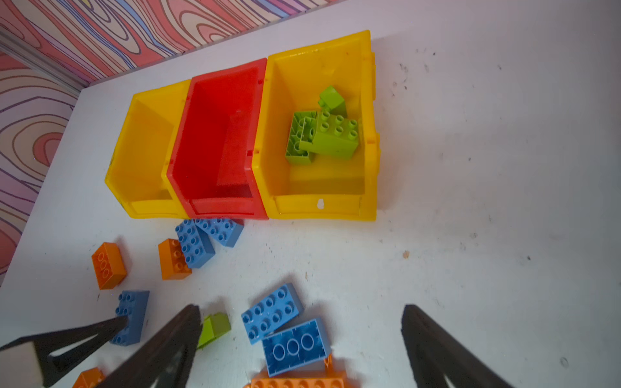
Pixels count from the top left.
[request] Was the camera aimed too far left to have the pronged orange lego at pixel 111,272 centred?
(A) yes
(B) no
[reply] (B) no
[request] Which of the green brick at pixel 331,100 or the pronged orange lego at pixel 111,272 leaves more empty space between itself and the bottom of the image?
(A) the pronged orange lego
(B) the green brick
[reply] (B) the green brick
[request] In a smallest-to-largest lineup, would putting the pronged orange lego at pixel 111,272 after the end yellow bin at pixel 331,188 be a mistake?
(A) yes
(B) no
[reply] (A) yes
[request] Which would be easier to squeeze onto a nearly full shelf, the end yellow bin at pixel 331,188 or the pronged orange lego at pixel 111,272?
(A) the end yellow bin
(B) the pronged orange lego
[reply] (B) the pronged orange lego
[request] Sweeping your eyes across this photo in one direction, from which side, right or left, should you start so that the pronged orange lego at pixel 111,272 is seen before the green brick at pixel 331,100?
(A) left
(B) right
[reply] (A) left
